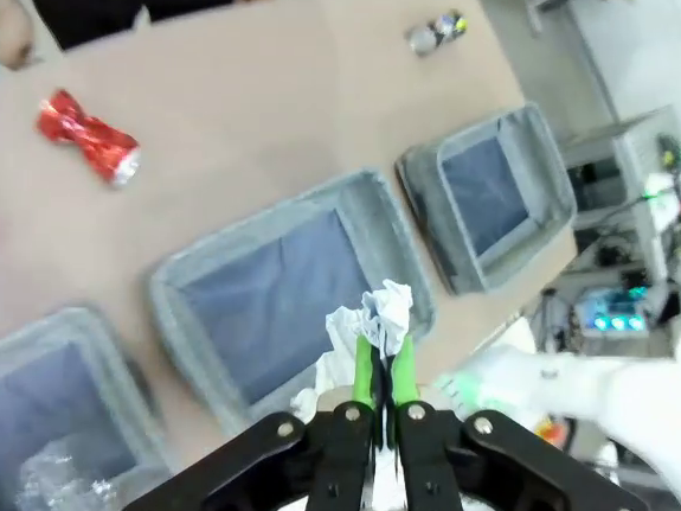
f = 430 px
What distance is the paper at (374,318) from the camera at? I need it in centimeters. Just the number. 14.7
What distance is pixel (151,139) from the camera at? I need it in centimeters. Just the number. 44.7
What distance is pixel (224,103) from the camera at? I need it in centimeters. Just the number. 49.0
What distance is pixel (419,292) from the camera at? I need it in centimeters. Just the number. 52.7
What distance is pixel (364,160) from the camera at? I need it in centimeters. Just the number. 57.7
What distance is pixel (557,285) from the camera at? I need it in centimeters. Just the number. 191.1
